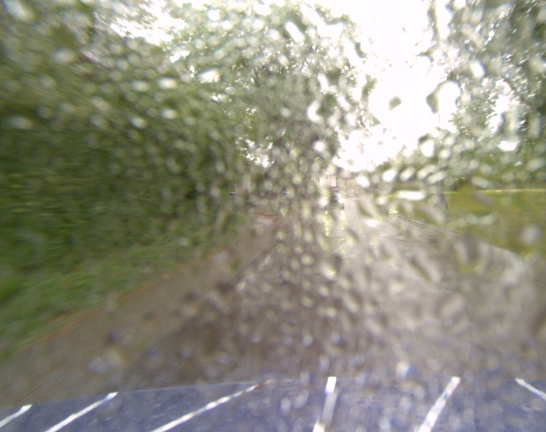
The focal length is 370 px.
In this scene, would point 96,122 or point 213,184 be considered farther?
point 213,184

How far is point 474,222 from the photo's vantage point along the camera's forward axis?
566 inches

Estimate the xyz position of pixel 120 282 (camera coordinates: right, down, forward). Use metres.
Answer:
(-2.15, 0.95, 5.91)

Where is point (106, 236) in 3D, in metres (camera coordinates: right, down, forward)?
(-2.60, 0.31, 6.50)

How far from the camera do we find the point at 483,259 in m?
8.23

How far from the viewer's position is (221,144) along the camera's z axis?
10.3 meters

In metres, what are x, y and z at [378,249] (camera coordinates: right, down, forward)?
(3.07, 0.95, 10.08)

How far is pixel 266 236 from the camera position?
46.1 ft

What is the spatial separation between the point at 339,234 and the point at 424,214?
1010cm

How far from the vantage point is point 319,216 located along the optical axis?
23948 millimetres

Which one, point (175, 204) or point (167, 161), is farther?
point (175, 204)

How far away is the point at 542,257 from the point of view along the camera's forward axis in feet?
26.4

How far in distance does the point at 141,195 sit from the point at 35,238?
2598mm

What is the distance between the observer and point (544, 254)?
823 cm

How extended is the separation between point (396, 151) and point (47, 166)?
36963mm

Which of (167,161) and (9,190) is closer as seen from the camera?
(9,190)

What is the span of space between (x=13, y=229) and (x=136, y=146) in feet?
8.15

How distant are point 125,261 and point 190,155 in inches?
172

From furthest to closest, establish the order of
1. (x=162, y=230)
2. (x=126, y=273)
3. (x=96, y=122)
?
1. (x=162, y=230)
2. (x=126, y=273)
3. (x=96, y=122)

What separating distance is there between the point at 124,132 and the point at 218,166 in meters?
5.36

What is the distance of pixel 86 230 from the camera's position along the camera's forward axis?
6.18 m

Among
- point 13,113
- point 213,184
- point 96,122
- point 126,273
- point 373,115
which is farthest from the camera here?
point 373,115

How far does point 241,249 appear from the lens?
10322 mm
